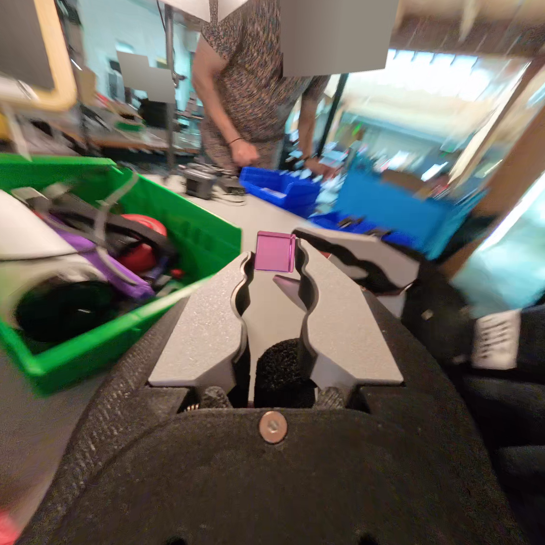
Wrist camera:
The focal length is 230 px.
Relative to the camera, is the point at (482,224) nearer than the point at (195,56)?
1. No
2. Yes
1
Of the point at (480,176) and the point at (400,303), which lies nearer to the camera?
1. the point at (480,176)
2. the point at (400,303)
2
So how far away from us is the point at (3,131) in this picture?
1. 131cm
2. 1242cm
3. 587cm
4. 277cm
1
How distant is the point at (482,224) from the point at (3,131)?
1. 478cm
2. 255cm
2
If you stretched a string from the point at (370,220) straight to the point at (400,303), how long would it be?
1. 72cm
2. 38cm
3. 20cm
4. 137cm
1
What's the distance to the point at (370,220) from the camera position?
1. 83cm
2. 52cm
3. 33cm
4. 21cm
1
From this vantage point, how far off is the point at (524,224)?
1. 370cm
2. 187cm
1
